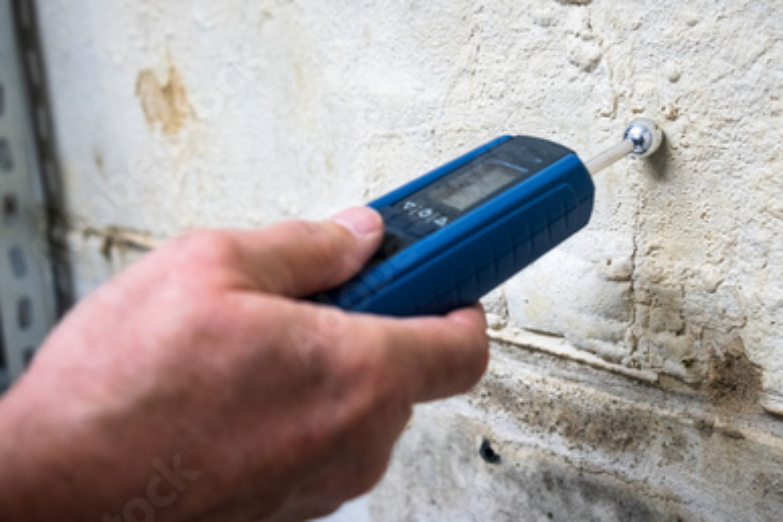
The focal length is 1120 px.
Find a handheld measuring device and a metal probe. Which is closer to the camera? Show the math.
Handheld measuring device: pixel (480, 223), depth ≈ 48.0 cm
Metal probe: pixel (630, 144), depth ≈ 54.2 cm
Comparison: 48.0 < 54.2
Closer to the camera: handheld measuring device
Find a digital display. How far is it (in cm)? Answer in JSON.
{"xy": [474, 183], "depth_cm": 50.2}
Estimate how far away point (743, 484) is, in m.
0.55
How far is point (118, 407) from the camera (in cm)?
40.3
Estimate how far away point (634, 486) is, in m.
0.58
